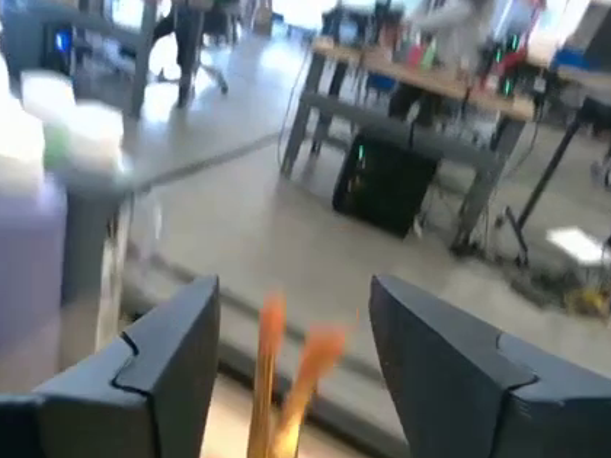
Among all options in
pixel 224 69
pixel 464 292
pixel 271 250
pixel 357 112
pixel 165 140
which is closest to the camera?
pixel 271 250

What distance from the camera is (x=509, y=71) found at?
2.738 meters

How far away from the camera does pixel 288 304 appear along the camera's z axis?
74.76 inches

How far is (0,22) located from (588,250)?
12.836 feet

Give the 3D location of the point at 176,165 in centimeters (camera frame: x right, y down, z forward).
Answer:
(-75.2, -37.4, 270.0)

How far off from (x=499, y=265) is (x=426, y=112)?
980mm

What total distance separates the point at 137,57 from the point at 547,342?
287.6 centimetres

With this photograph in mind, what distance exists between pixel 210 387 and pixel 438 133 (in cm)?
271.2

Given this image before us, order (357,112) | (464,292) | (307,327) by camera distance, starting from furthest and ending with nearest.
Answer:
(357,112), (464,292), (307,327)

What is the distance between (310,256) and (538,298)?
121.8cm

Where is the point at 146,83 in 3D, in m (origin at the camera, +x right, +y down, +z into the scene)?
(-1.086, -0.992, 3.115)

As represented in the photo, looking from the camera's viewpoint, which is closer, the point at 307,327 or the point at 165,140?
the point at 307,327

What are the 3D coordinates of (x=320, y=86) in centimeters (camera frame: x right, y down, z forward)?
(9.1, -90.2, 299.5)

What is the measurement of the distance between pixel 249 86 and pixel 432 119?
7.590 ft

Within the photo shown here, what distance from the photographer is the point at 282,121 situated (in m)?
4.034

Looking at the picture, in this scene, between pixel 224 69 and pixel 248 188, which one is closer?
pixel 248 188

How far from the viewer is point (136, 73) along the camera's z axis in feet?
10.080

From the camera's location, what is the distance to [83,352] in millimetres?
270

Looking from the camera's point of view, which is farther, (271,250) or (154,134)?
(154,134)

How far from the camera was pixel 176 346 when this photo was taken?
0.227 feet

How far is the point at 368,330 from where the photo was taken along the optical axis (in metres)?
1.915

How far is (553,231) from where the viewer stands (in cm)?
324.3

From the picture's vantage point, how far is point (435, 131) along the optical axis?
8.698 ft
